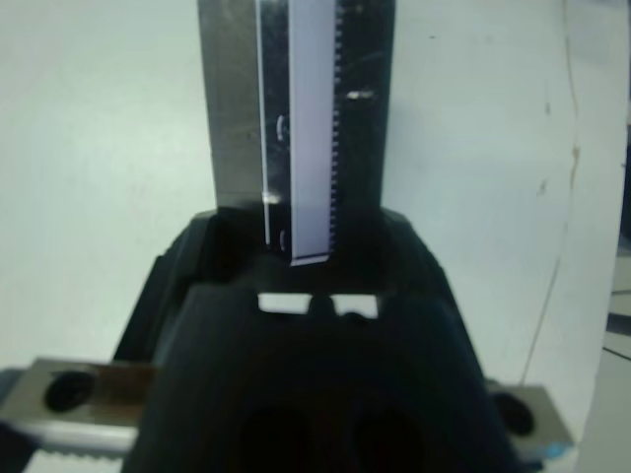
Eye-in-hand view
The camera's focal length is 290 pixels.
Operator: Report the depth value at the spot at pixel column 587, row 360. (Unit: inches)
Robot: 7.6 inches
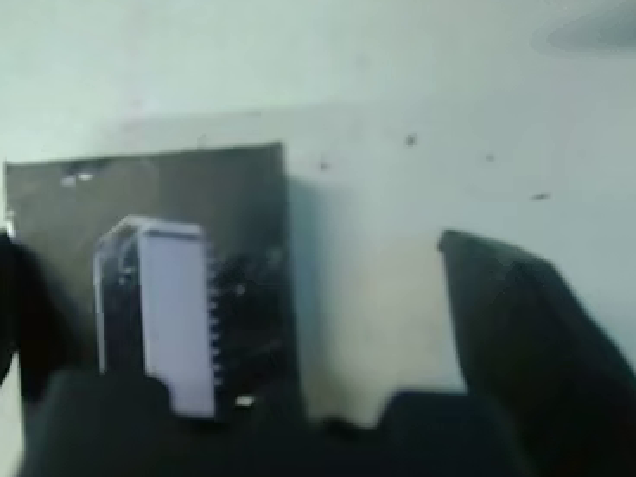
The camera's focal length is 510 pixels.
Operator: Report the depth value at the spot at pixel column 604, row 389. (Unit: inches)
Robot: 2.9 inches
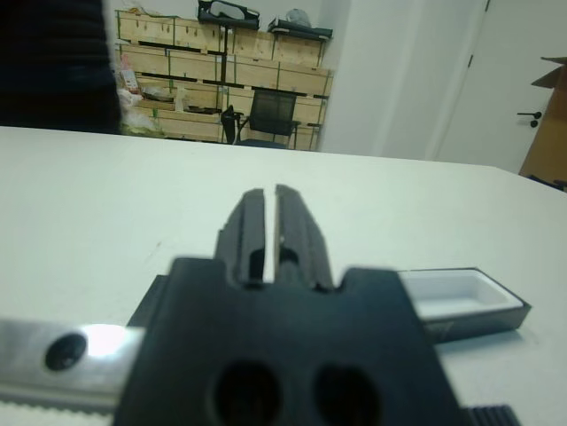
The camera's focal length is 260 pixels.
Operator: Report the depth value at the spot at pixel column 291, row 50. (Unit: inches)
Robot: 92.6 inches
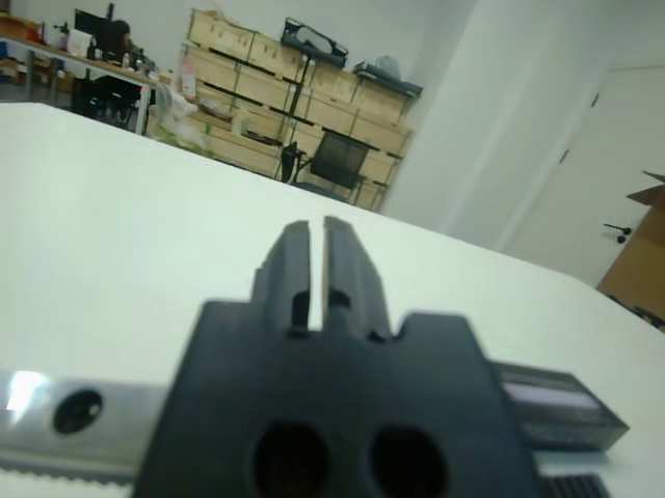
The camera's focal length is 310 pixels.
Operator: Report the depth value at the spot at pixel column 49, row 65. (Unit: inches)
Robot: 104.8 inches
